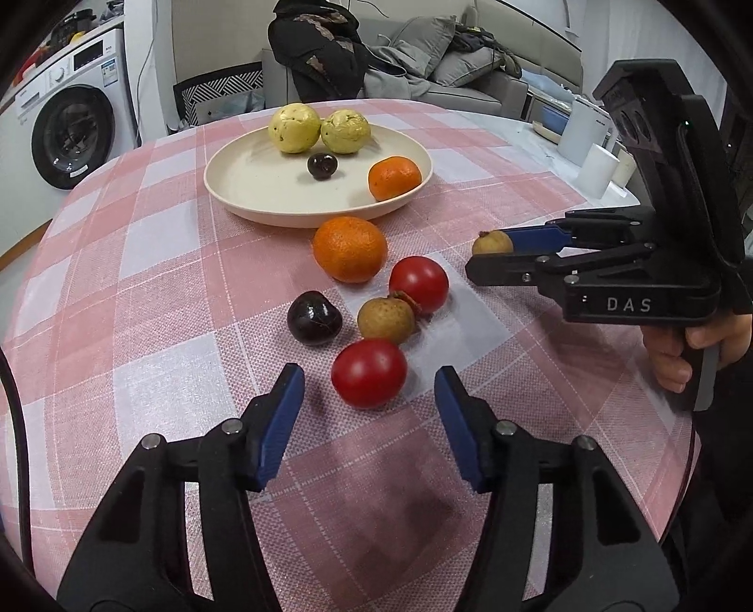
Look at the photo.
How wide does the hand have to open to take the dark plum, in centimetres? 2.6
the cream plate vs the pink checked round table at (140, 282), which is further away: cream plate
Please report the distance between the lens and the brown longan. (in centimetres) 12.8
